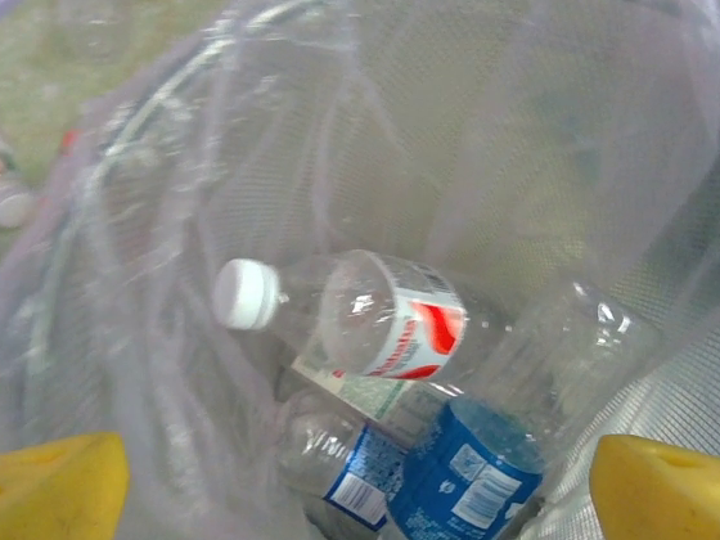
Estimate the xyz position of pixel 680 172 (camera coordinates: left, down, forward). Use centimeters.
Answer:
(-13.6, -4.1, 21.5)

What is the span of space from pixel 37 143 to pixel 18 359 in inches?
17.69

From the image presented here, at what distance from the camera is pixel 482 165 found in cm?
26.6

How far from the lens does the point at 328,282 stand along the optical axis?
0.829ft

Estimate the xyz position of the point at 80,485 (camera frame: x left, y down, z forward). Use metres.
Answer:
(0.044, 0.034, 0.079)

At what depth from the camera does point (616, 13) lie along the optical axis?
0.603 ft

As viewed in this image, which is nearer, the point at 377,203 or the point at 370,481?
the point at 377,203

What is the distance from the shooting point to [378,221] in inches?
12.23

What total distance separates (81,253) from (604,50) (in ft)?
0.650

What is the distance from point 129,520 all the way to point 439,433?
17.4 cm

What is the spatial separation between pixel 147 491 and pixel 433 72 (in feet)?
0.616

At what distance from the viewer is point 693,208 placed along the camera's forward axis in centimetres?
22.7

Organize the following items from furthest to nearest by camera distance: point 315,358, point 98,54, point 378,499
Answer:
point 98,54 → point 378,499 → point 315,358

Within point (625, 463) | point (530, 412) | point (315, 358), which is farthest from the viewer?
point (530, 412)

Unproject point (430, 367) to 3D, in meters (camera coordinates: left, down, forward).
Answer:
(-0.037, 0.052, 0.271)

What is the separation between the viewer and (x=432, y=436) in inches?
10.68

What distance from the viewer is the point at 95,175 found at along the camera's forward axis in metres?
0.140

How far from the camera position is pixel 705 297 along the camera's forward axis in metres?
0.232

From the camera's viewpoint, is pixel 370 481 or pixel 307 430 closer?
pixel 370 481

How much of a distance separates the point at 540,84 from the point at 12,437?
221 millimetres

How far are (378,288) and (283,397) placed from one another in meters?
0.184

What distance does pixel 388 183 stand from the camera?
0.281 metres

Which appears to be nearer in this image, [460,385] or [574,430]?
[574,430]
